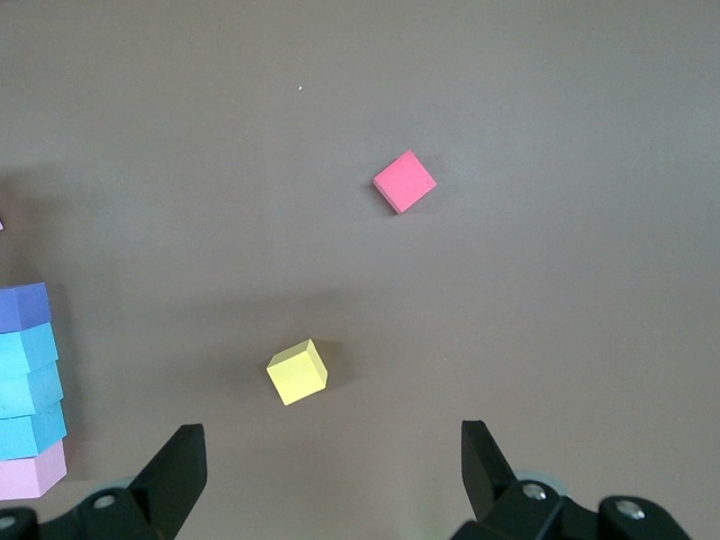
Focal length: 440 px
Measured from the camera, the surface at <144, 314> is 64.9 cm away.
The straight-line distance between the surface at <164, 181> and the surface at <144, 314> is 20.0 cm.
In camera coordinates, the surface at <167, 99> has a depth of 61.3 cm.
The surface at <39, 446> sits 61.5 cm from the camera.
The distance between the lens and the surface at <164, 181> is 62.6 cm.
